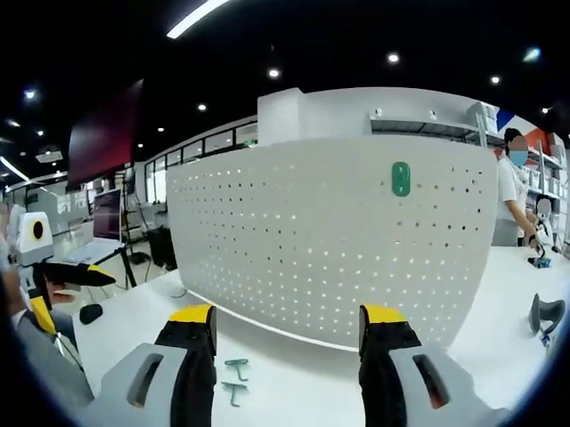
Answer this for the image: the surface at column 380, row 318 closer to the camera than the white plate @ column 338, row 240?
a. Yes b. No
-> a.
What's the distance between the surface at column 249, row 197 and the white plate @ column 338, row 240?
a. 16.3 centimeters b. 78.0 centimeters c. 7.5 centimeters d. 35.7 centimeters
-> a.
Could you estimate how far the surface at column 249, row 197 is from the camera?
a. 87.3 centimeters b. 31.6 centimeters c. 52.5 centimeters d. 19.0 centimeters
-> b.
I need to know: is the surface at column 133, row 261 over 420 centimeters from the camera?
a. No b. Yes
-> a.
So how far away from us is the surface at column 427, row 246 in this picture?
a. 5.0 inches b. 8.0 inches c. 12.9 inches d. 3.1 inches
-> b.
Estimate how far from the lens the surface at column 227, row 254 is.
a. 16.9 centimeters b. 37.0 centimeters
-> b.
